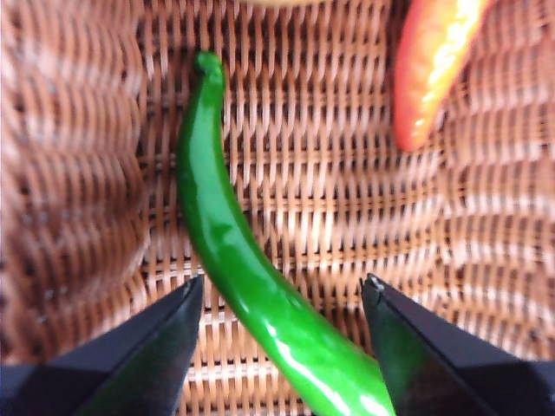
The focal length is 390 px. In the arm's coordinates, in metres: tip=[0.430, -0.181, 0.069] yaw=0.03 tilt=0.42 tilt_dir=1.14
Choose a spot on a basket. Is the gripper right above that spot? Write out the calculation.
Basket: pixel (521, 224)
Where the gripper would land: (279, 294)
Error right in the picture ≈ 0.100 m
Error up in the picture ≈ 0.023 m
Picture right, in the arm's axes = (cos(yaw), sin(yaw)) = (cos(0.03), sin(0.03)) = (1.000, 0.030)
Picture up, in the arm's axes = (-sin(yaw), cos(yaw)) = (-0.030, 1.000)
Move = error right · picture right + error up · picture up = 0.100 · (1.000, 0.030) + 0.023 · (-0.030, 1.000) = (0.099, 0.026) m
Goal = tip + move = (0.430, -0.181) + (0.099, 0.026) = (0.529, -0.155) m
Distance to move = √(0.099² + 0.026²) = 0.102 m
Lined up (within 0.02 m)? 0.102 ≥ 0.02, so no
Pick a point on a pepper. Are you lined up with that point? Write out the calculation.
Pepper: pixel (239, 268)
Where the gripper would land: (279, 294)
Error right in the picture ≈ -0.014 m
Error up in the picture ≈ 0.009 m
Picture right, in the arm's axes = (cos(yaw), sin(yaw)) = (cos(0.03), sin(0.03)) = (1.000, 0.030)
Picture up, in the arm's axes = (-sin(yaw), cos(yaw)) = (-0.030, 1.000)
Move = error right · picture right + error up · picture up = -0.014 · (1.000, 0.030) + 0.009 · (-0.030, 1.000) = (-0.014, 0.009) m
Goal = tip + move = (0.430, -0.181) + (-0.014, 0.009) = (0.416, -0.172) m
Distance to move = √((-0.014)² + 0.009²) = 0.017 m
Lined up (within 0.02 m)? 0.017 < 0.02, so yes
